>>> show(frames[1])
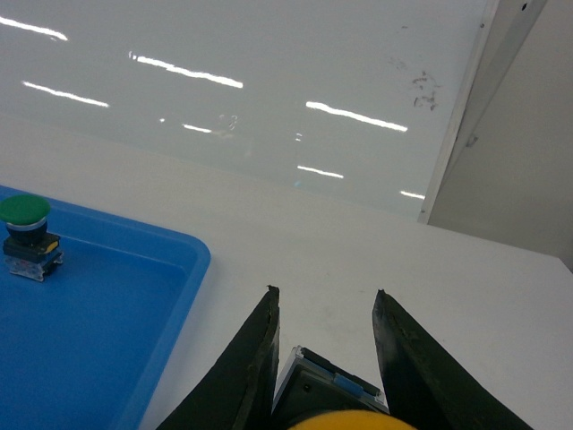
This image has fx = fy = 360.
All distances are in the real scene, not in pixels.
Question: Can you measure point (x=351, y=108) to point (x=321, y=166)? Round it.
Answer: About 4 inches apart.

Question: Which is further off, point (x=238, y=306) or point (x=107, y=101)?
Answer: The farther one is point (x=107, y=101).

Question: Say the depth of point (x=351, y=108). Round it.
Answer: Roughly 23 inches.

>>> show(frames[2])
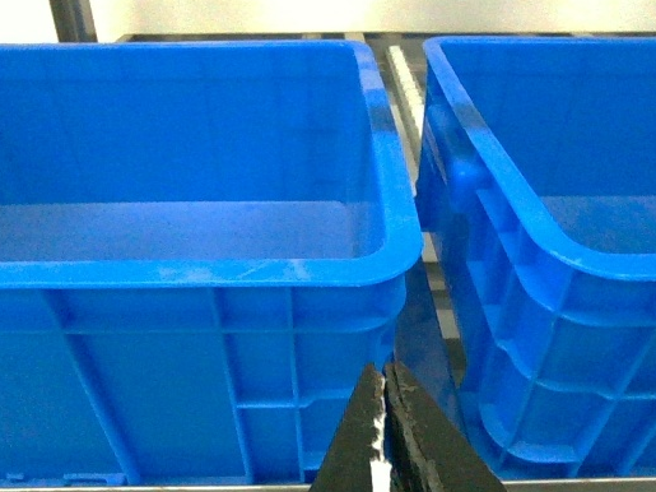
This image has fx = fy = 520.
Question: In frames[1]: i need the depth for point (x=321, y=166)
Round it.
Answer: Roughly 24 inches.

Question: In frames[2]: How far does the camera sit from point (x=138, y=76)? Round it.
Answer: Approximately 18 inches.

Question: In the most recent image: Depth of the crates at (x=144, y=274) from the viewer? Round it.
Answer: It's about 7 inches away.

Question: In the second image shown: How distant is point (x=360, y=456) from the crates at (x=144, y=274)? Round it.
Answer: 5 inches

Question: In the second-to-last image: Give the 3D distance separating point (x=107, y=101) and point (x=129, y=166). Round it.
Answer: It's about 5 inches.

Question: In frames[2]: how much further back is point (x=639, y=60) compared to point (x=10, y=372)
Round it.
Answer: by 9 inches

